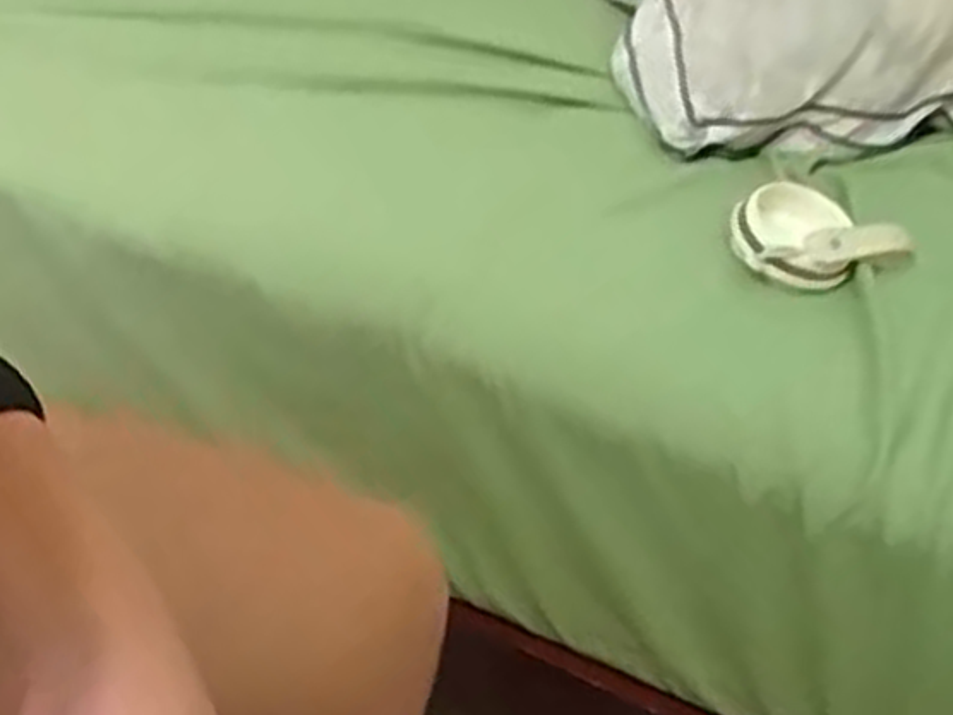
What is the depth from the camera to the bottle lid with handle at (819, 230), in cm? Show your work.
Edge pixels: (755, 189), (906, 255)
True size across the view ≈ 11.5 cm
Apparent size = √((906 - 755)² + (255 - 189)²) = 165 px
Focal length ≈ 1250 px
Depth = focal length · true size / apparent size = 1250 · 11.5 / 165 = 87.1 cm
